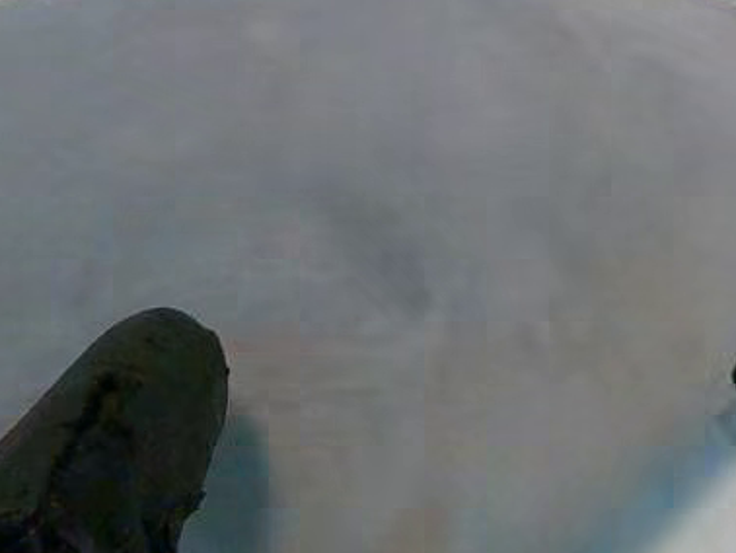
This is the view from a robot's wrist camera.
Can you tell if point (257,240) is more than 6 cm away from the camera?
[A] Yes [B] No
A
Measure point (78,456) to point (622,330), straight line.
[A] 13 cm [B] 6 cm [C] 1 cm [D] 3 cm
A
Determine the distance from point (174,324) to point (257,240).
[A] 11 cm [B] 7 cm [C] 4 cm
C
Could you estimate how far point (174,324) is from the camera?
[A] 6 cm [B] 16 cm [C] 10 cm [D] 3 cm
C
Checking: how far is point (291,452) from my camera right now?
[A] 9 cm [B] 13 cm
B
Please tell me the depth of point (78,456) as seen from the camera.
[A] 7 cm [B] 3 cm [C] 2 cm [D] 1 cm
A
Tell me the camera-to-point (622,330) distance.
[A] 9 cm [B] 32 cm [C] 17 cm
C
